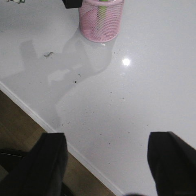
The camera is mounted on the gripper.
**I'm trying to figure out if point 38,42 or the pink holder at 101,19 is closer to the camera. Which?**
the pink holder at 101,19

**depth from camera for point 124,22
Round it. Say it as you would aloud.**
forty-one centimetres

**Please tell me the depth of point 16,66 as seen from the camera. Round it. Say it as you would aloud.**
thirty-six centimetres

**Point 95,33 is how far from the camera? Round it. Say it as you would aloud.**
thirty-seven centimetres

**Answer this for the image: point 44,36 closer to the camera than point 159,130?**
no

